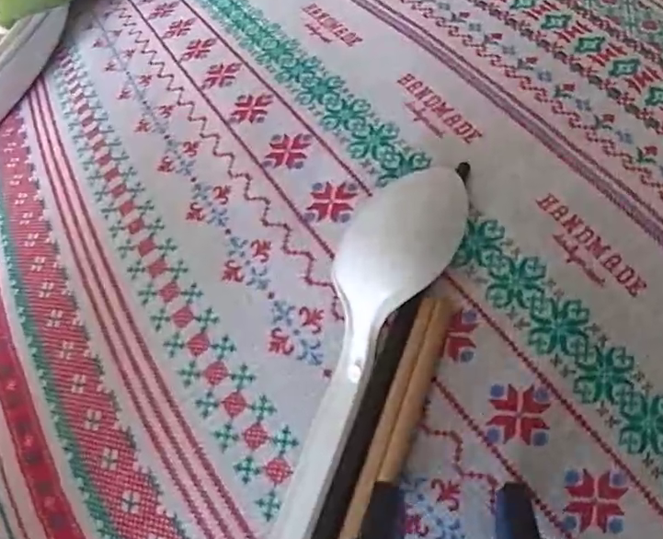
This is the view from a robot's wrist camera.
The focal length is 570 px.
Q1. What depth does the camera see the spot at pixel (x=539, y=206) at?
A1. 15.5 cm.

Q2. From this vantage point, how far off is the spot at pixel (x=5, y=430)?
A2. 16.4 cm.

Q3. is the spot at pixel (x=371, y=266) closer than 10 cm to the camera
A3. No.

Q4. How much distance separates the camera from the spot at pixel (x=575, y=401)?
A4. 12.4 cm.

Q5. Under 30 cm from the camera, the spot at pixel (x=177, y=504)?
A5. Yes.

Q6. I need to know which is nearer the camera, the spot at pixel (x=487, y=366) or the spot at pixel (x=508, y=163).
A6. The spot at pixel (x=487, y=366).

